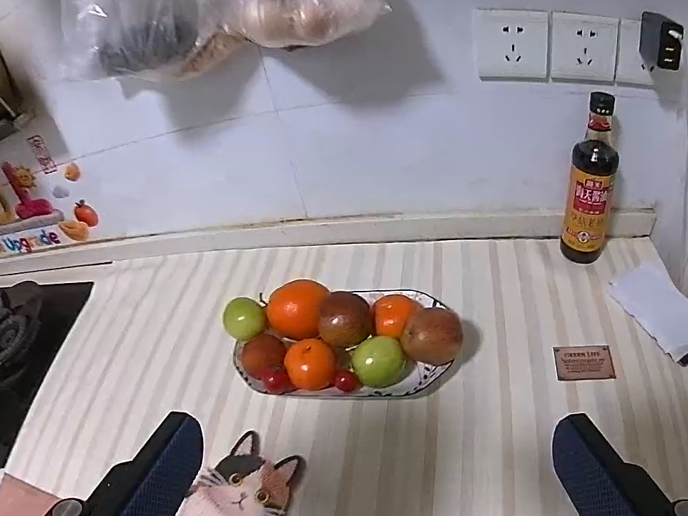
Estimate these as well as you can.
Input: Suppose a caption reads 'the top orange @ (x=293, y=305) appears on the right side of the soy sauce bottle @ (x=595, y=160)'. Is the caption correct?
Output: No.
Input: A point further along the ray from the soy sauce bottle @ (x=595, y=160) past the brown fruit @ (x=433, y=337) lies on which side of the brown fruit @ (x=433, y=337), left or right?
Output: Left.
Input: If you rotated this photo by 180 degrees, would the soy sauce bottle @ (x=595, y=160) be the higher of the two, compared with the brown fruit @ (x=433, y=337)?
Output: No.
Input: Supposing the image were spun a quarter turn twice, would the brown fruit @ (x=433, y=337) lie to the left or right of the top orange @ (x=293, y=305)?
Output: Left.
